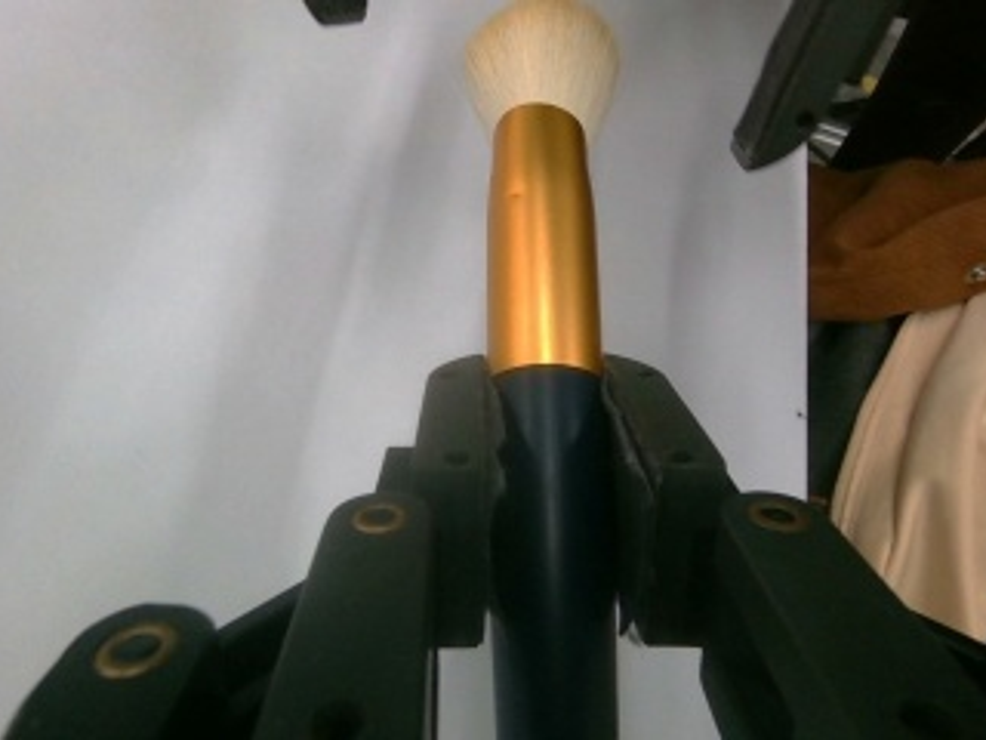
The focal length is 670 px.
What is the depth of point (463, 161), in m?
0.207
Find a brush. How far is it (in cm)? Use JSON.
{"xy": [543, 53], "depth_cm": 9.7}
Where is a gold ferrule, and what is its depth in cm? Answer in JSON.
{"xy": [543, 294], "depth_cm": 8.6}
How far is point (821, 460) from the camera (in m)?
0.271
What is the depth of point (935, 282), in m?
0.277
